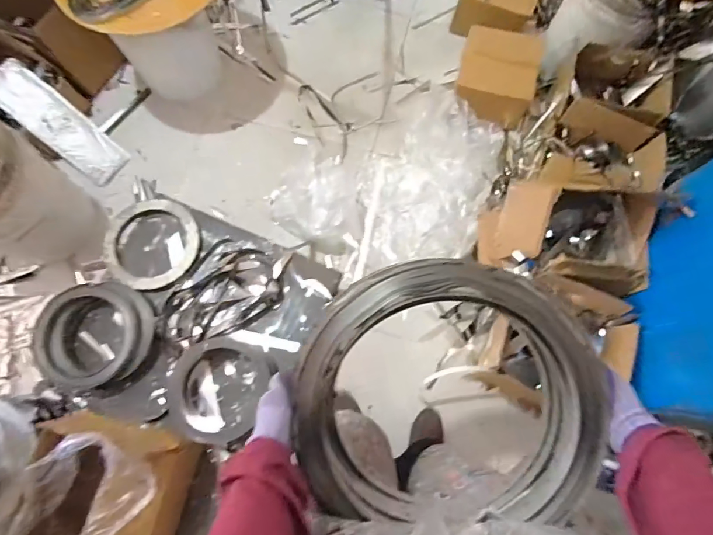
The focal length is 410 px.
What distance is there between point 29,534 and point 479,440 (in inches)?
40.76

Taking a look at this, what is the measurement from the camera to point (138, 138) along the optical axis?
1444mm

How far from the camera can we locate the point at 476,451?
1.147 m

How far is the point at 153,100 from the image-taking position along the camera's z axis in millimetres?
1491

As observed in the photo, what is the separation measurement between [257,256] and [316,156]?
48.2 cm

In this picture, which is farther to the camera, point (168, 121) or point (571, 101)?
point (168, 121)

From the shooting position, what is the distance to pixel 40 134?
134.8cm

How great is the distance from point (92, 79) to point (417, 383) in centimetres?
150.9

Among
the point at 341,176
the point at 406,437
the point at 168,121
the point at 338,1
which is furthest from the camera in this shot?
the point at 338,1

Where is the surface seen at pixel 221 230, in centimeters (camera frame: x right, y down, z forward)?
(-38.7, -10.5, 118.8)

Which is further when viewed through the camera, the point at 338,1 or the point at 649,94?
the point at 338,1

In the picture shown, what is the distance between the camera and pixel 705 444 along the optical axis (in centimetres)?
121.8

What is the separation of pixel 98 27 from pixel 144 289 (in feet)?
2.412

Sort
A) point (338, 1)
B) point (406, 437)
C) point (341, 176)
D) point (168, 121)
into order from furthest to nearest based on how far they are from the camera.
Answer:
1. point (338, 1)
2. point (168, 121)
3. point (341, 176)
4. point (406, 437)

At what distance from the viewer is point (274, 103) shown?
1.513m

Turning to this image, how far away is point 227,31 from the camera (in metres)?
1.566

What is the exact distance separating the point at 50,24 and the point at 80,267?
2.563 ft

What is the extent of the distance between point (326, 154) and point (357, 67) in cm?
37.3

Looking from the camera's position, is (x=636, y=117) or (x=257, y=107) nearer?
(x=636, y=117)

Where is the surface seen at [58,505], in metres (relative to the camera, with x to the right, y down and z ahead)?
(-0.602, 0.480, 0.837)

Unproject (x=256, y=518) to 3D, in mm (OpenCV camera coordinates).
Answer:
(-87, 219, 360)

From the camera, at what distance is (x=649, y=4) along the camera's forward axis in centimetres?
112.4

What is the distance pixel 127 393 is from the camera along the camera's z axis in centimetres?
107.6
